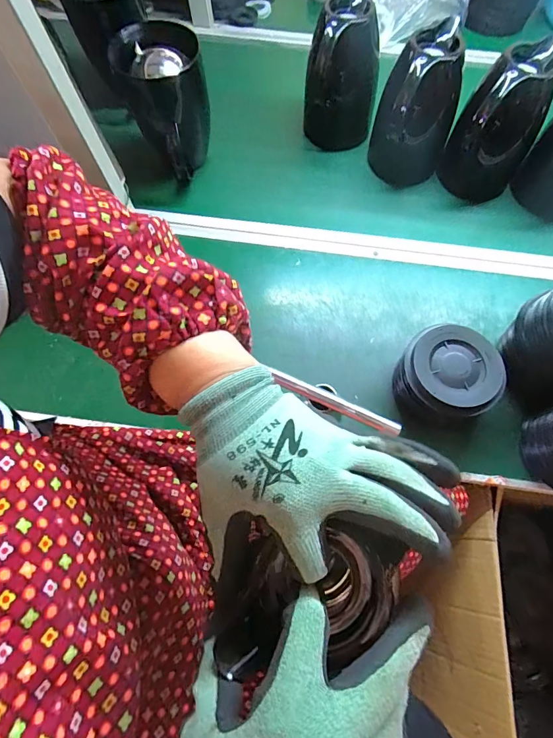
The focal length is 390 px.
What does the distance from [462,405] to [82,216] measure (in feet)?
1.392

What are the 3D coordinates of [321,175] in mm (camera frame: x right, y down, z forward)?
(87, -366, 724)

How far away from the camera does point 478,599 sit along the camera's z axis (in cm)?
50.2

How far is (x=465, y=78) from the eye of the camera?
0.748 metres

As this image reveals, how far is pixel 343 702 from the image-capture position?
0.612 ft

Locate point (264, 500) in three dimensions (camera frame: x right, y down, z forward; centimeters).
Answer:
(-0.5, 6.9, 21.2)

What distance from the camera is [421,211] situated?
0.669 meters

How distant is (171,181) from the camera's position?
2.294ft

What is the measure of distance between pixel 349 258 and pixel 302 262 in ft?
0.253

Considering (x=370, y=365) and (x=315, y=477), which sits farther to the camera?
(x=370, y=365)

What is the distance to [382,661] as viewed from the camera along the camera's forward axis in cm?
20.1

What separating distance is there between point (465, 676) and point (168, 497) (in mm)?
438

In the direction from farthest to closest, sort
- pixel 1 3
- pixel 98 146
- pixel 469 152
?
pixel 469 152, pixel 98 146, pixel 1 3

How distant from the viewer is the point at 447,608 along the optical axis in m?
0.538

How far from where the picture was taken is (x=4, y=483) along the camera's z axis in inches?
8.85

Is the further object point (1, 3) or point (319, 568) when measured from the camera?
point (1, 3)

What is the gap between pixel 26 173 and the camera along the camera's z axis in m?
0.259

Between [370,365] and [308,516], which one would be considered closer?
[308,516]

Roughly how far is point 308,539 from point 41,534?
0.150 metres

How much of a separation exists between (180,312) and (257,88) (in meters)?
0.776

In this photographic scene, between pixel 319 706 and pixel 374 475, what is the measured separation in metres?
0.107

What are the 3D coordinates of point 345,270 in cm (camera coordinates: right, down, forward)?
(11.3, -16.1, 62.6)

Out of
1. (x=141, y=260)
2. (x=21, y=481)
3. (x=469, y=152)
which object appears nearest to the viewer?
(x=21, y=481)
